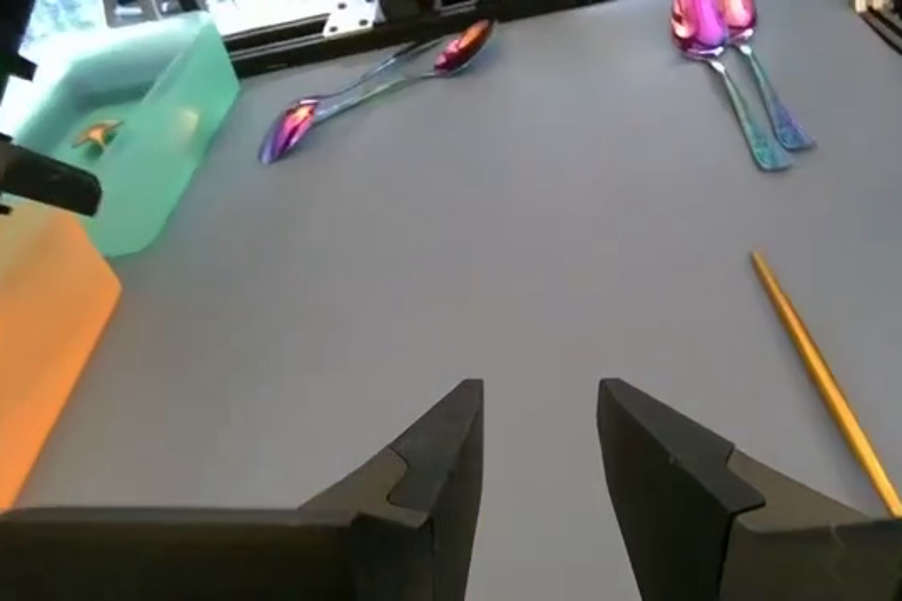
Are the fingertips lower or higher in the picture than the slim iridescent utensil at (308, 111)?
Lower.

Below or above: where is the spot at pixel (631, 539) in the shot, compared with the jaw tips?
Below.

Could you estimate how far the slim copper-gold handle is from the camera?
9.2in.

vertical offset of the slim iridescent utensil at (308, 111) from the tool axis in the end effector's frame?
Up by 2.2in.

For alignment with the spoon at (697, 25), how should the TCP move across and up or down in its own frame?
Right by 5.7in, then up by 4.6in.

